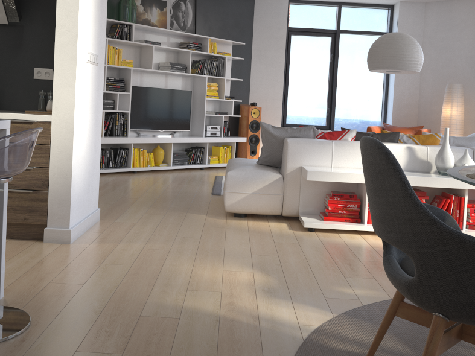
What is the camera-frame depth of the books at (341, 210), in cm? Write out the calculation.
Edge pixels: (324, 208), (358, 211)
Actual size across the view ≈ 28.6 cm
Apparent size = √((358 − 324)² + (211 − 208)²) = 34 px
Focal length ≈ 540 px
Depth = focal length × actual size ÷ apparent size = 540 × 28.6 ÷ 34 = 454.2 cm
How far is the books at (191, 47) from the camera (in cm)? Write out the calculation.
Edge pixels: (179, 46), (201, 48)
Actual size across the view ≈ 34.9 cm
Apparent size = √((201 − 179)² + (48 − 46)²) = 22 px
Depth = focal length × actual size ÷ apparent size = 540 × 34.9 ÷ 22 = 856.6 cm
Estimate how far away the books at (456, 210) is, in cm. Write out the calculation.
Edge pixels: (457, 195), (456, 222)
Actual size across the view ≈ 22.6 cm
Apparent size = √((457 − 456)² + (222 − 195)²) = 27 px
Depth = focal length × actual size ÷ apparent size = 540 × 22.6 ÷ 27 = 452.0 cm
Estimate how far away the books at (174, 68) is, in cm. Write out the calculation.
Edge pixels: (158, 65), (186, 68)
Actual size across the view ≈ 42.6 cm
Apparent size = √((186 − 158)² + (68 − 65)²) = 28 px
Depth = focal length × actual size ÷ apparent size = 540 × 42.6 ÷ 28 = 821.6 cm
